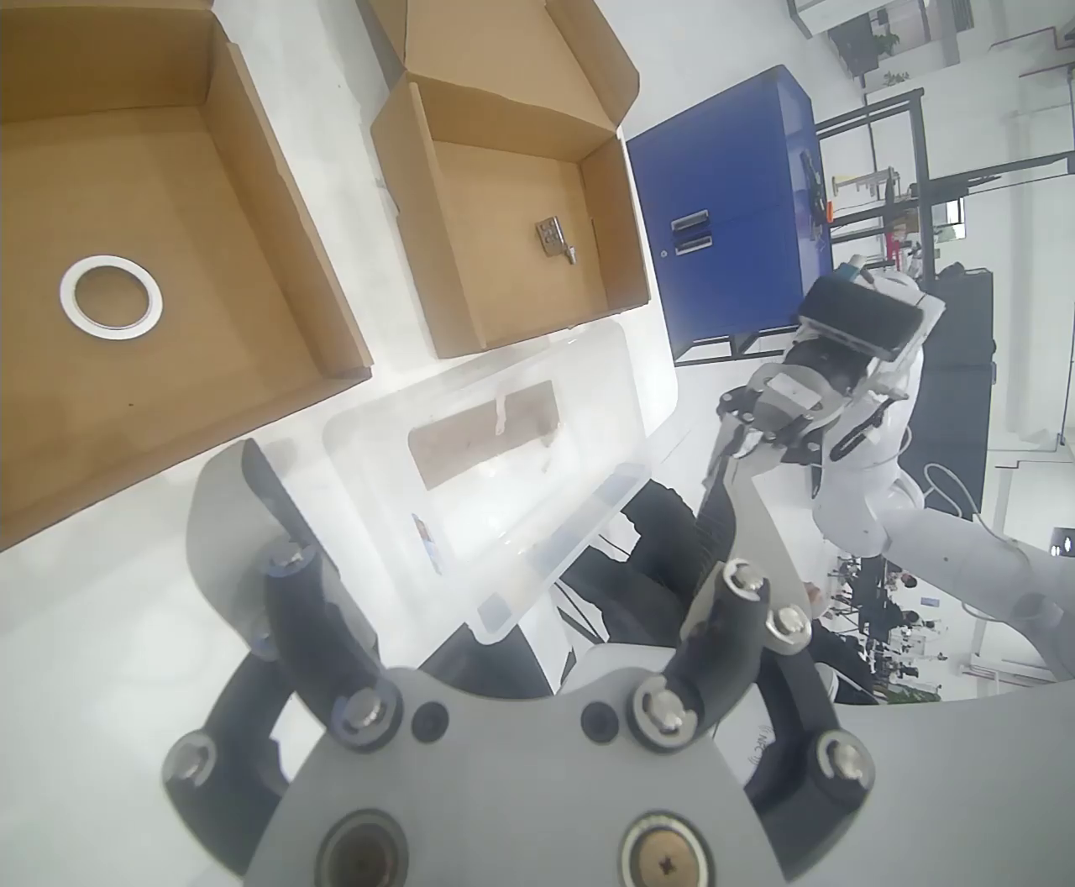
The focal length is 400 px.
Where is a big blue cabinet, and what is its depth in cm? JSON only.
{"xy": [721, 210], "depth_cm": 110.0}
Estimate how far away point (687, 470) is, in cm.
252.3
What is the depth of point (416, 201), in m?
0.332
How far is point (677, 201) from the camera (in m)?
1.177
